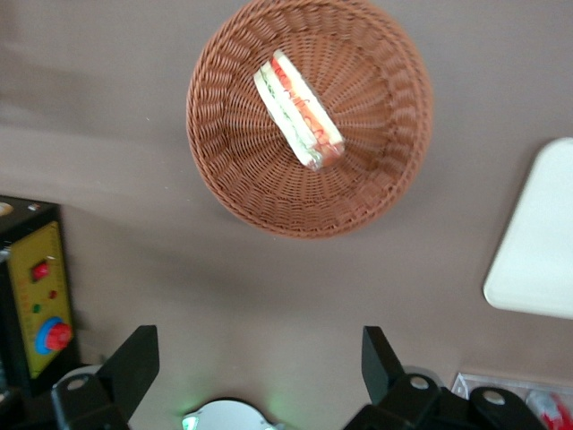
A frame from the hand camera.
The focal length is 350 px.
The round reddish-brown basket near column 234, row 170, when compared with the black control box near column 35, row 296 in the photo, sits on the right.
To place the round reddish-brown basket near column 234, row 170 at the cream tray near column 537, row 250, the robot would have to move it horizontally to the right in the image.
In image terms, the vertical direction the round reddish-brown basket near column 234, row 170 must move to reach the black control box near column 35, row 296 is down.
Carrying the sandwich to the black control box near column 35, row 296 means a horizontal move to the left in the frame.
